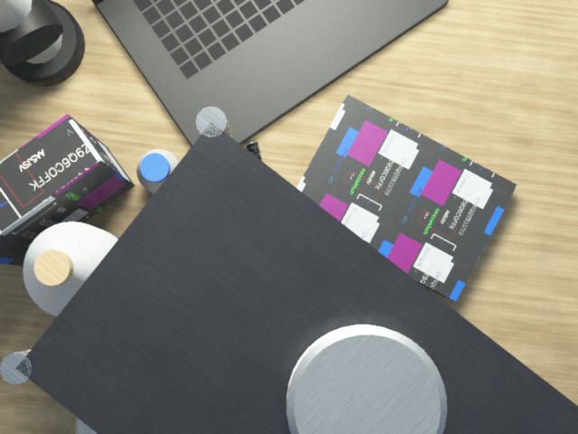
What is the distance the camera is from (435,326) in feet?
1.917

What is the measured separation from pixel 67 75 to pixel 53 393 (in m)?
0.665

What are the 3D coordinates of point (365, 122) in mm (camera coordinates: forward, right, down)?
(1160, 85, -105)

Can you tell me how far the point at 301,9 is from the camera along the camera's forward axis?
46.90 inches

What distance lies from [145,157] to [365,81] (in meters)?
0.278

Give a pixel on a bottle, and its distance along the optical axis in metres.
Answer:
[155,168], 1.086 metres

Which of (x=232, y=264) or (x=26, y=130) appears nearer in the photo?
(x=232, y=264)

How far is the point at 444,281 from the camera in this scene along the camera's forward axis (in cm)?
114.7

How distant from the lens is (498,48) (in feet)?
3.938

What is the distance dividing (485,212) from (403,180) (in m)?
0.098

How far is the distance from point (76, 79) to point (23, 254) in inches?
8.59

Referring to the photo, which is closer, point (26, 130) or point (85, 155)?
point (85, 155)

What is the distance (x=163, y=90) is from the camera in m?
1.184

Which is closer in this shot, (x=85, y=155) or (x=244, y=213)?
(x=244, y=213)

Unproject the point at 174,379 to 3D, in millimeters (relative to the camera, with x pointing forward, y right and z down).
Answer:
(582, -64, 91)

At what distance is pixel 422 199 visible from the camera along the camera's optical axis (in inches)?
45.42

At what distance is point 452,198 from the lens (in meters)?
1.154

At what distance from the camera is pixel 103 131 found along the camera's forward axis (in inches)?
46.93
